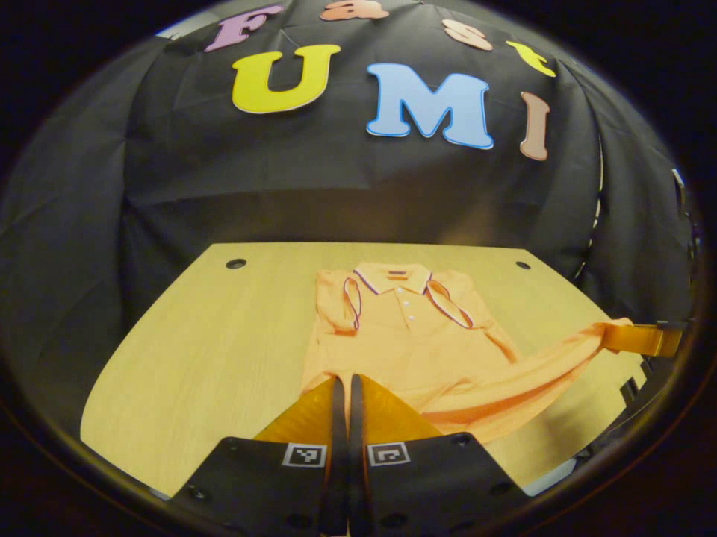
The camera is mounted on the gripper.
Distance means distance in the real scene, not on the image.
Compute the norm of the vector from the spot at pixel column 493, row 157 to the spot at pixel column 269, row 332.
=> around 0.807m
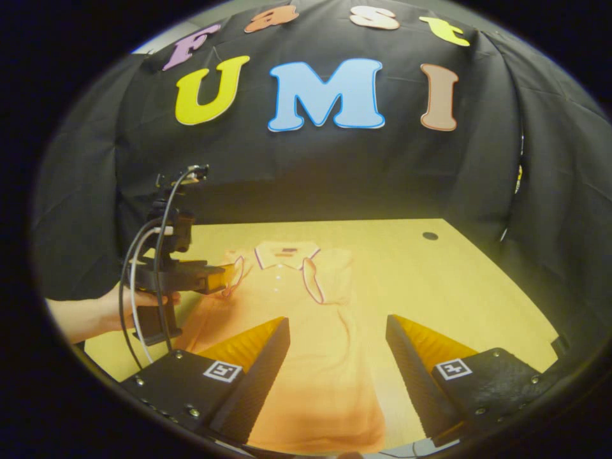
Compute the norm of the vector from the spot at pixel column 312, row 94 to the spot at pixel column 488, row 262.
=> around 0.761m
